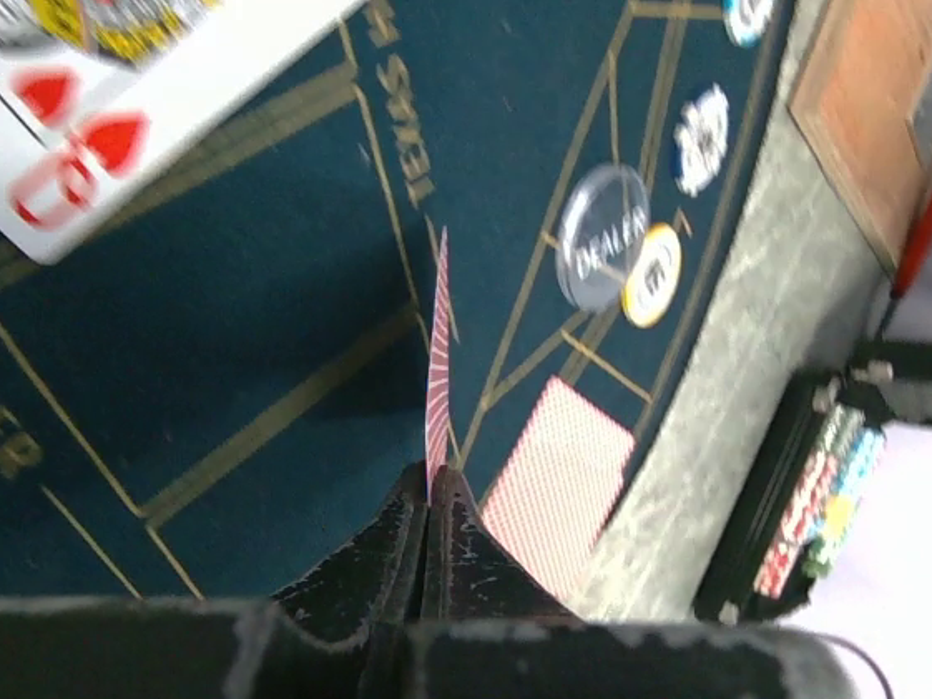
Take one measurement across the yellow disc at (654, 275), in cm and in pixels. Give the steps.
Actual span ≈ 4.1 cm
Edge pixels: (636, 324), (673, 230)
Apparent span = √((673 - 636)² + (324 - 230)²) = 101 px
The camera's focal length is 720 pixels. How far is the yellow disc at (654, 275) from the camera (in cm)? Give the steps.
Depth = focal length × actual span / apparent span = 720 × 4.1 / 101 = 29.2 cm
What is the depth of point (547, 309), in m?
0.247
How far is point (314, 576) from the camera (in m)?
0.088
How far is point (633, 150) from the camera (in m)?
0.251
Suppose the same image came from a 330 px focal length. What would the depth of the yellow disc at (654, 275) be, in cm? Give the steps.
Depth = focal length × actual span / apparent span = 330 × 4.1 / 101 = 13.4 cm
